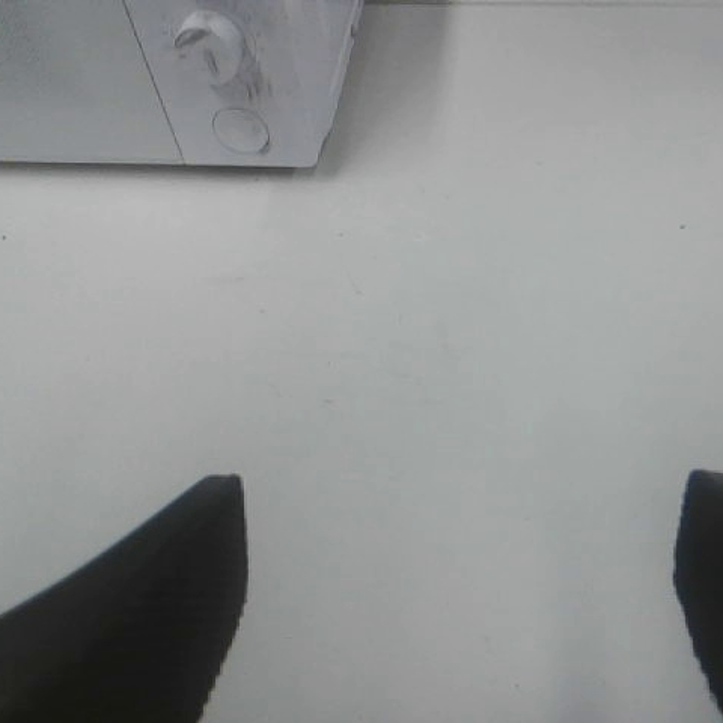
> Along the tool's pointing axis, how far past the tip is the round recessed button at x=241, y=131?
Around 41.3 centimetres.
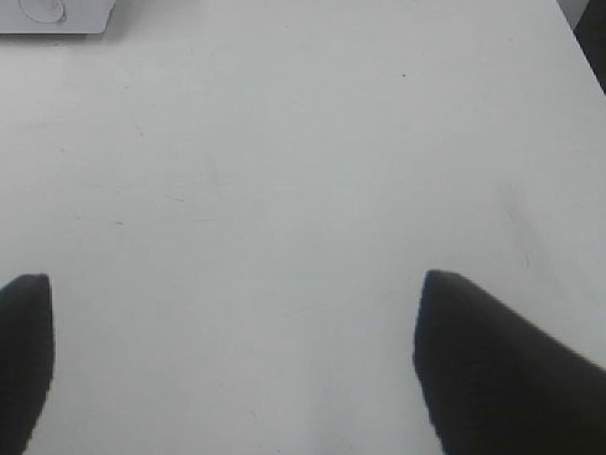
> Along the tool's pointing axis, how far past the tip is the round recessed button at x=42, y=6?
Around 41.3 centimetres.
